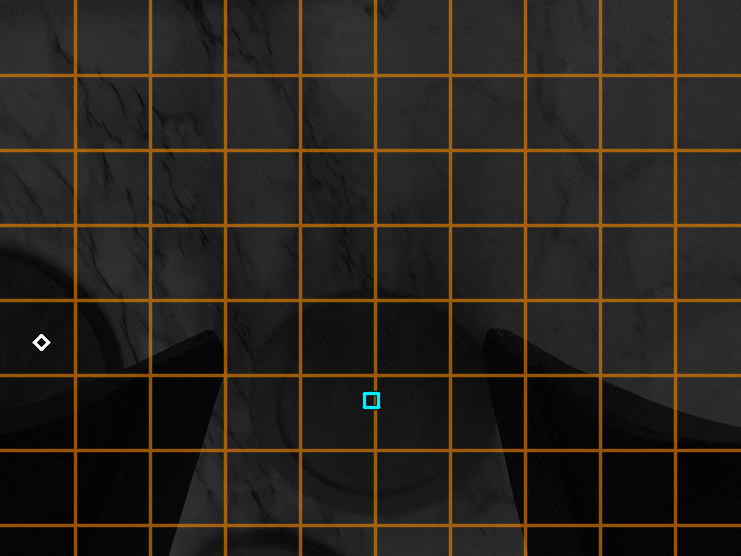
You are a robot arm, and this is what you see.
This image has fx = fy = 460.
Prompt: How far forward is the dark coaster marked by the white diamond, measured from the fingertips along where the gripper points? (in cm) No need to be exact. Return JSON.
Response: {"answer_cm": 1}

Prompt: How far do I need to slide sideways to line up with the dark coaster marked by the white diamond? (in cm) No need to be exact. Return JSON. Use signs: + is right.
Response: {"right_cm": -12}

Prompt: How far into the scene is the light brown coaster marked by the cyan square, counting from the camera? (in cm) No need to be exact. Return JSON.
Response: {"answer_cm": 16}

